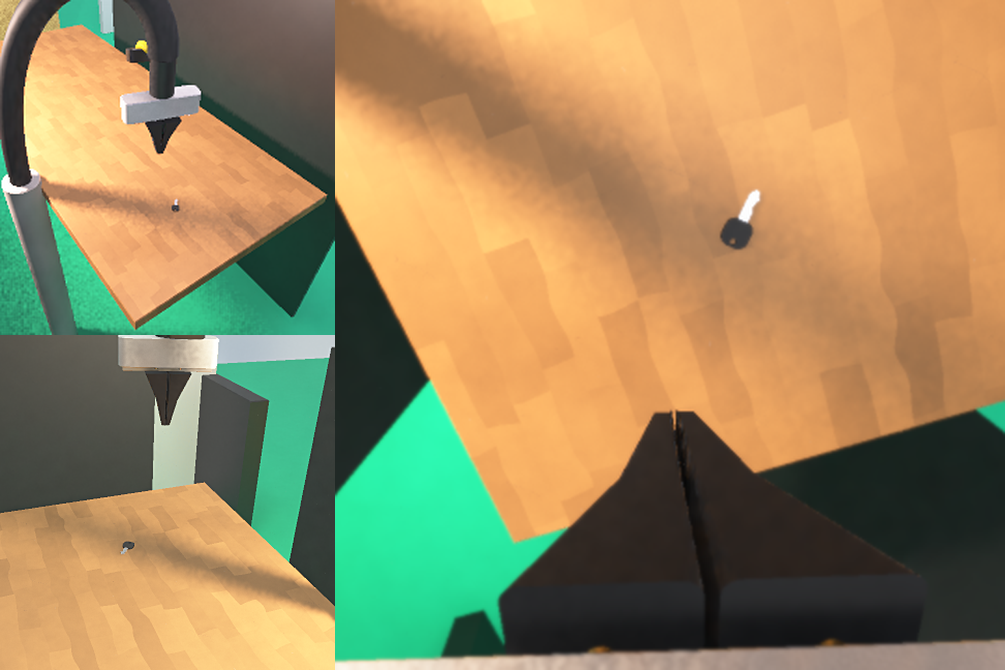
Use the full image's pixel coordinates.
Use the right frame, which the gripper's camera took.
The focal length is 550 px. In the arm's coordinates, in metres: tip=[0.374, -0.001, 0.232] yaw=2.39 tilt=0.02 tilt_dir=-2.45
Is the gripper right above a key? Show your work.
Key: pixel (739, 226)
Going straight down, the gripper lands at: (649, 273)
Error right in the picture ≈ 0.058 m
Error up in the picture ≈ 0.029 m
Picture right, in the arm's axes = (cos(yaw), sin(yaw)) = (cos(2.39), sin(2.39)) = (-0.731, 0.683)
Picture up, in the arm's axes = (-sin(yaw), cos(yaw)) = (-0.683, -0.731)
Move = error right × picture right + error up × picture up = 0.058 × (-0.731, 0.683) + 0.029 × (-0.683, -0.731) = (-0.062, 0.018) m
New position = tip + move = (0.374, -0.001) + (-0.062, 0.018) = (0.312, 0.017) m
Length of the move = √((-0.062)² + 0.018²) = 0.065 m
Lined up (within 0.02 m)? 0.065 ≥ 0.02, so no
